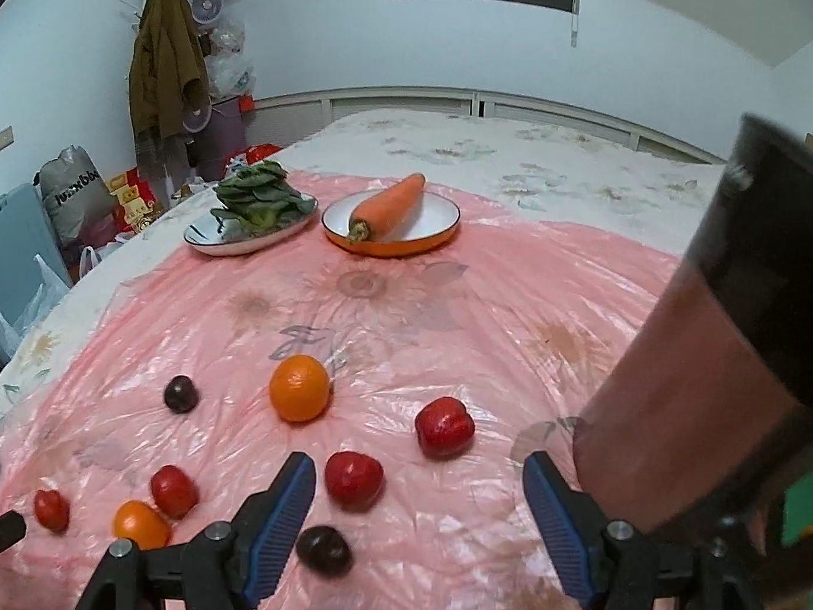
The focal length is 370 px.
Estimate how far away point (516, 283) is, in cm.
34.8
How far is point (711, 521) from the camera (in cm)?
12.3
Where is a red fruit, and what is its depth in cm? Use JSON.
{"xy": [354, 478], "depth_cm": 18.1}
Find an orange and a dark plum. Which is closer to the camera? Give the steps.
Orange: at (300, 387), depth ≈ 22.3 cm
Dark plum: at (326, 551), depth ≈ 15.6 cm
Comparison: 15.6 < 22.3
Closer: dark plum
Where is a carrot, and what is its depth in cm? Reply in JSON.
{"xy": [391, 205], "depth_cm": 39.4}
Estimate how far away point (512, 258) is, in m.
0.384
